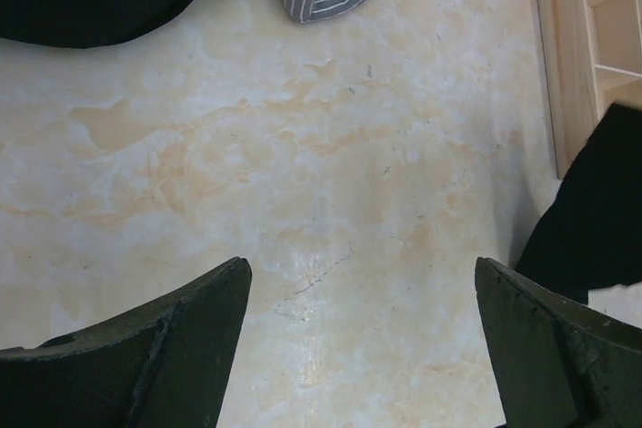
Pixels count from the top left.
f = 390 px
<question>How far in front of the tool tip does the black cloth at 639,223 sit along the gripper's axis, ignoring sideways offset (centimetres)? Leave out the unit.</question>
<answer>9.4</answer>
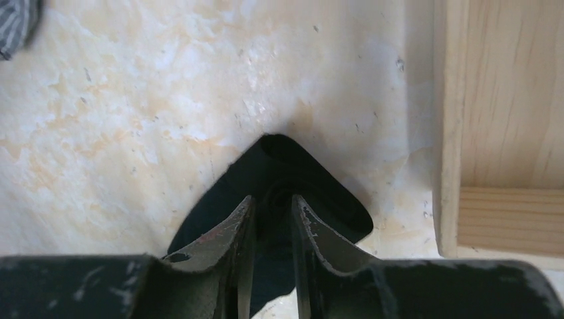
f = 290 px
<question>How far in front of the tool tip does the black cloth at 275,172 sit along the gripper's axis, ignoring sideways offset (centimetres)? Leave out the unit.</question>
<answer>2.3</answer>
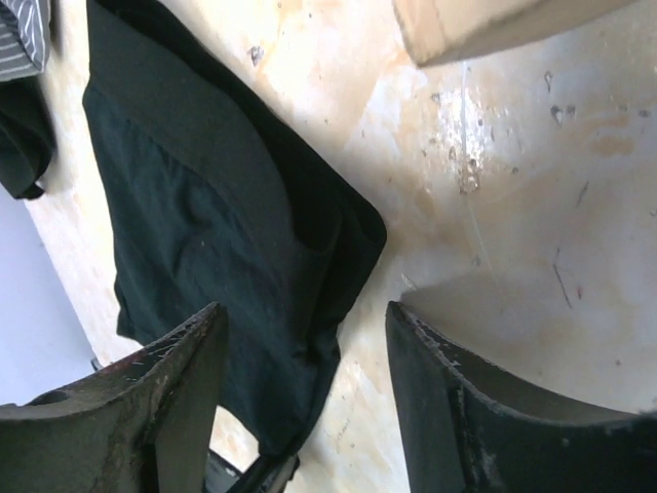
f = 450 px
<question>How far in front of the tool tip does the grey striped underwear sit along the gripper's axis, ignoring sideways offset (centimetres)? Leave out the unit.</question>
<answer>20.9</answer>
